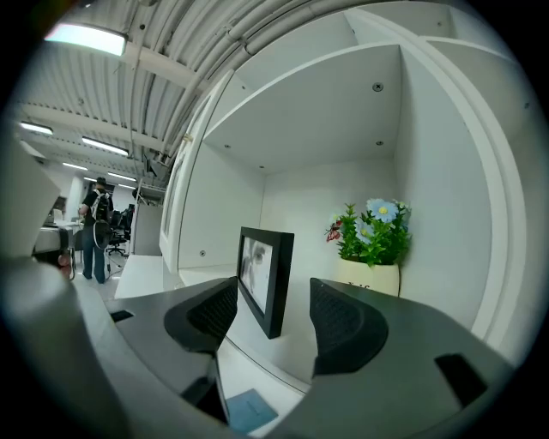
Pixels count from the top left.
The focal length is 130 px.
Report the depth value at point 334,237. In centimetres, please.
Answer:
21
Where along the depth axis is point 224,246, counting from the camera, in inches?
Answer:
13
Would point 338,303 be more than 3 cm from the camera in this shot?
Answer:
Yes.
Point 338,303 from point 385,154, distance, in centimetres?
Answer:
32
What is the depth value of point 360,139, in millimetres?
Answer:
205
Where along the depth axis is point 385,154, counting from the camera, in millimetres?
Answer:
219
